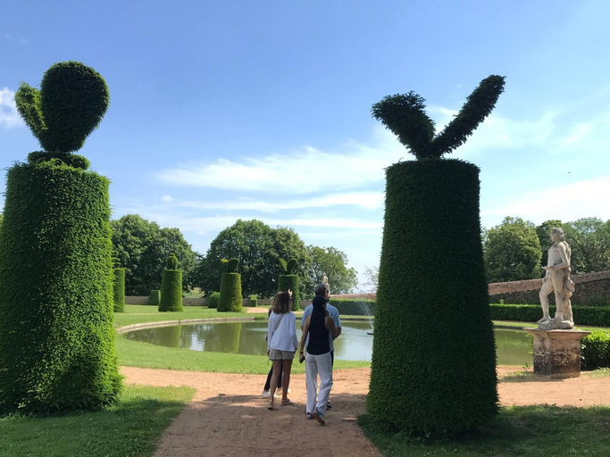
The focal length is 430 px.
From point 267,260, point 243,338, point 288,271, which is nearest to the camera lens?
point 243,338

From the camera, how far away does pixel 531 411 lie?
19.1 feet

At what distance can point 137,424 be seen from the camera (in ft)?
17.3

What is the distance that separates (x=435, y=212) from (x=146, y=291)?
152 feet

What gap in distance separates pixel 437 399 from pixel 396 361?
0.57 meters

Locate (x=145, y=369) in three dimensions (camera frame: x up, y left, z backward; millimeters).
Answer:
(-3163, 3591, -9607)

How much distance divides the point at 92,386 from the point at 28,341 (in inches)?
40.9

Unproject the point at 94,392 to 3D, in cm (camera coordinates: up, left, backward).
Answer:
(-227, 292, -591)

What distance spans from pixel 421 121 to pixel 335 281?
57.5 meters

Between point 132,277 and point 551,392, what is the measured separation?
44.9 m

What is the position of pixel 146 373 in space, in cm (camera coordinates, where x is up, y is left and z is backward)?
(-309, 338, -910)

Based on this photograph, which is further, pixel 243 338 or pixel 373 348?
pixel 243 338

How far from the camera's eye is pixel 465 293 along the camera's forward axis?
4.87 meters

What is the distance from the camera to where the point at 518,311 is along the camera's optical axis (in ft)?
93.1

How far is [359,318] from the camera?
32.4 metres

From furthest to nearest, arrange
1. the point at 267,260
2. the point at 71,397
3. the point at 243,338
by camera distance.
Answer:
the point at 267,260, the point at 243,338, the point at 71,397

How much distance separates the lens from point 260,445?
4656 mm

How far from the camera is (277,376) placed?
6298 mm

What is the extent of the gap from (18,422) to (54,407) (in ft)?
1.67

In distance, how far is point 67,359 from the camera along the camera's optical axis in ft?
18.9

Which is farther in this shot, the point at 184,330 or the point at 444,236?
the point at 184,330

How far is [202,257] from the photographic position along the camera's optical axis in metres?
55.0
